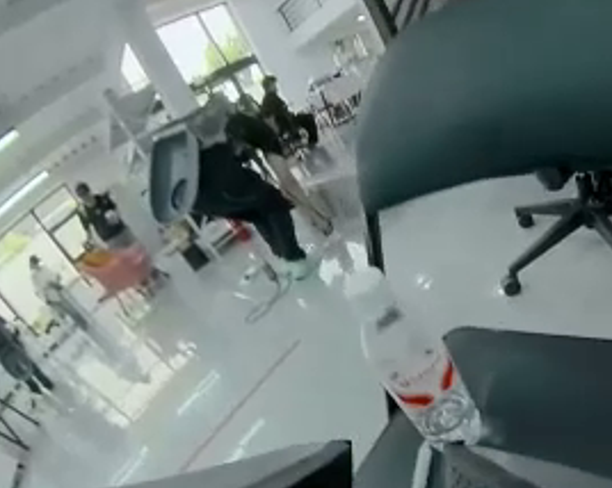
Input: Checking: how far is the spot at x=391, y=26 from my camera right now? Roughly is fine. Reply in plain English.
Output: Relative to the camera, the spot at x=391, y=26 sits at a depth of 345 centimetres.
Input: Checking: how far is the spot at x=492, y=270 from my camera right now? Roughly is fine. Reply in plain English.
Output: Relative to the camera, the spot at x=492, y=270 sits at a depth of 113 centimetres.
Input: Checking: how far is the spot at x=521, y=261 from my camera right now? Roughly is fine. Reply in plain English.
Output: Relative to the camera, the spot at x=521, y=261 sits at a depth of 94 centimetres.
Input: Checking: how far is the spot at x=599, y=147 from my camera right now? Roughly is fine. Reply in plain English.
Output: Relative to the camera, the spot at x=599, y=147 sits at a depth of 21 centimetres.
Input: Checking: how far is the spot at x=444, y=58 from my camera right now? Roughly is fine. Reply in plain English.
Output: Relative to the camera, the spot at x=444, y=58 sits at a depth of 30 centimetres.
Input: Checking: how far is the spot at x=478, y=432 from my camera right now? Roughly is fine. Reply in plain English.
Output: Relative to the camera, the spot at x=478, y=432 sits at a depth of 30 centimetres.
